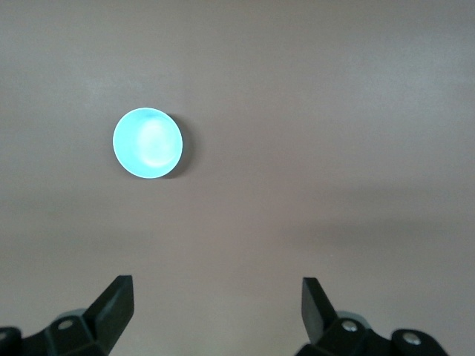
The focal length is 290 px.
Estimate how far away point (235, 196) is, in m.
0.541
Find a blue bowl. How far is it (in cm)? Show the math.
Pixel: (147, 141)
Opposite edges: (147, 107), (147, 178)
Apparent span = 178 - 107 = 71 px
Physical span ≈ 12.1 cm
Depth = focal length × physical span / apparent span = 290 × 12.1 / 71 = 49.4 cm
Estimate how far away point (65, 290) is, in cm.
58.3
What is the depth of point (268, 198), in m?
0.540
